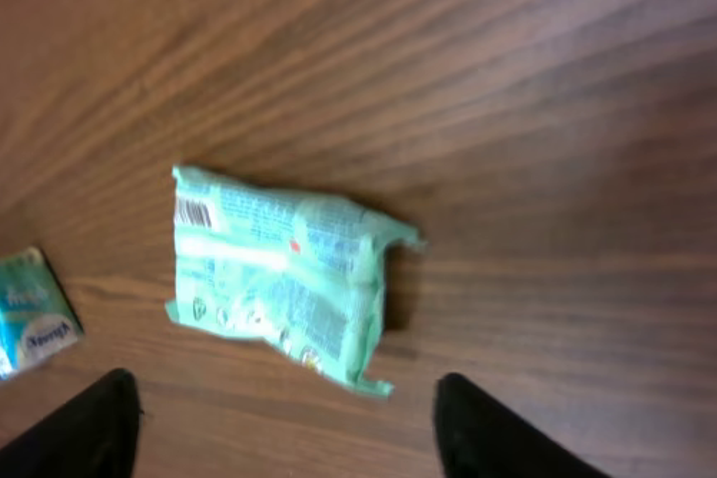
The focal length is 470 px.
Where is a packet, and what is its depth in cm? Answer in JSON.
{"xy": [276, 248], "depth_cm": 18.7}
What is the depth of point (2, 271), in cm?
30.7
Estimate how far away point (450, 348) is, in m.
0.181
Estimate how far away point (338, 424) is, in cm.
22.3
